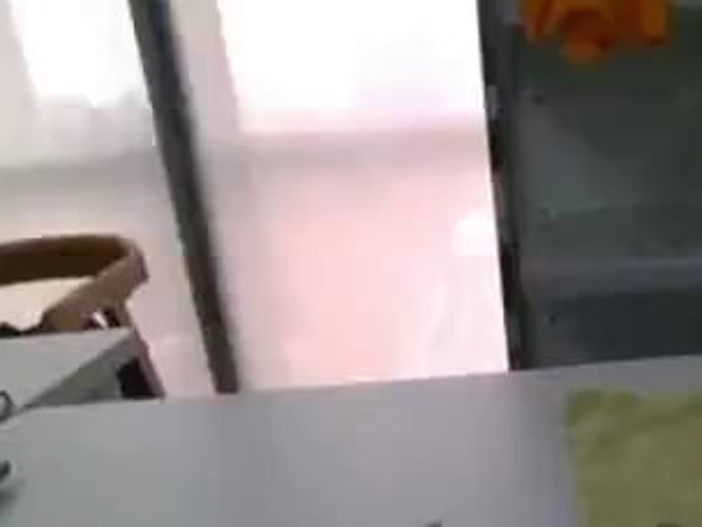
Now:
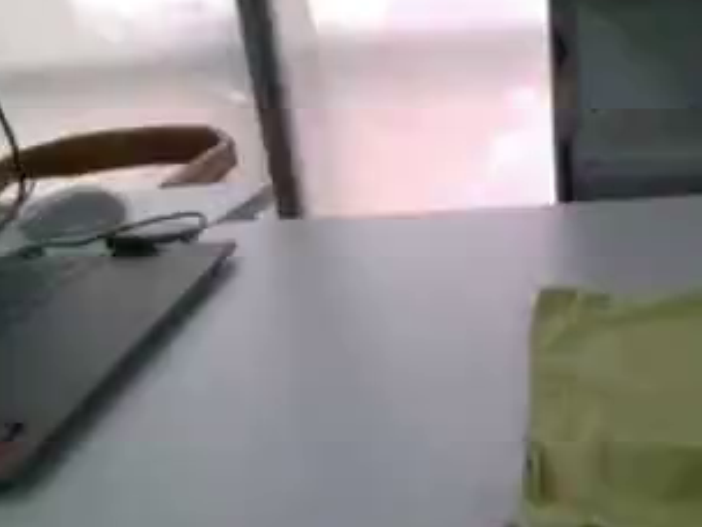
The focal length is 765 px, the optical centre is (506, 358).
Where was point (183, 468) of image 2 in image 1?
out of view
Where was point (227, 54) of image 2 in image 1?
[142, 155]
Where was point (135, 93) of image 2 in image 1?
[39, 200]
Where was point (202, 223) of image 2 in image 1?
[4, 410]
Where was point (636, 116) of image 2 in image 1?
[589, 218]
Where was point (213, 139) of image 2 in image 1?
[121, 251]
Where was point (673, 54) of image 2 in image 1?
[626, 150]
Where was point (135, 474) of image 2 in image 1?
out of view
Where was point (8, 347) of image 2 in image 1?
out of view
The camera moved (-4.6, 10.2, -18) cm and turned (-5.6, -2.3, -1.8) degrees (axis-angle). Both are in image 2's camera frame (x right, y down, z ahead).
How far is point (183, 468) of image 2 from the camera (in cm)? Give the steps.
Match in image 1: out of view, so can't triangulate
Depth by eye ≈ 33.8 cm
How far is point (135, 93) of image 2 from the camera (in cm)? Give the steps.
Match in image 1: (39, 200)
Lens distortion: small
With the camera's turn undone = (39, 200) rotated by (5.6, 2.3, 1.8) degrees = (75, 111)
Shift in x = 75 - 135 = -60 px
Pixels from centre = 75 - 506 = -431 px
Depth = (focal length × move right - pixels from centre × move ahead) / shift = (765 × (-4.6) - (-431) × (-18)) / (-60) = (-3519 - 7758) / (-60) = -11277 / (-60) = 187.9 cm
